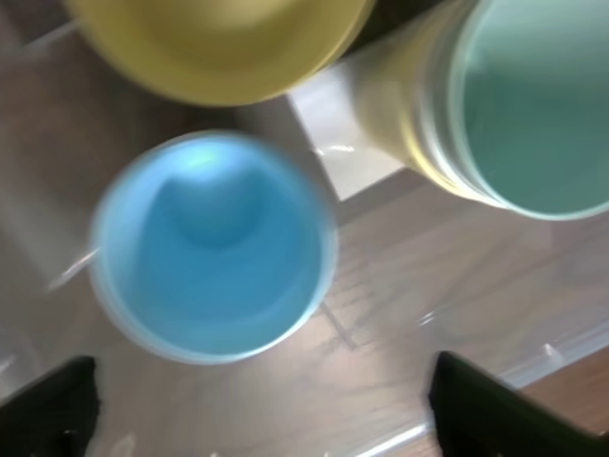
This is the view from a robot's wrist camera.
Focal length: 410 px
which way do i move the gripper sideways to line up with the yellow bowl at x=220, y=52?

left

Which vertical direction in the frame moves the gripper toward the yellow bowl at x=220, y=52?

up

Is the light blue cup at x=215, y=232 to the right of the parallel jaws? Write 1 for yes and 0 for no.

0

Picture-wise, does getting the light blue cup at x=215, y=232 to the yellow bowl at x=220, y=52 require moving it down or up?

up

